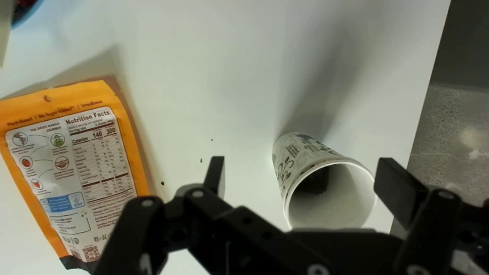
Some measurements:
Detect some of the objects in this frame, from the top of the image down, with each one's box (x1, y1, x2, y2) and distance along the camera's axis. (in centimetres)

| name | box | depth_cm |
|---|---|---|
| orange snack pouch | [0, 81, 149, 273] | 30.9 |
| white paper cup | [272, 132, 377, 229] | 32.6 |

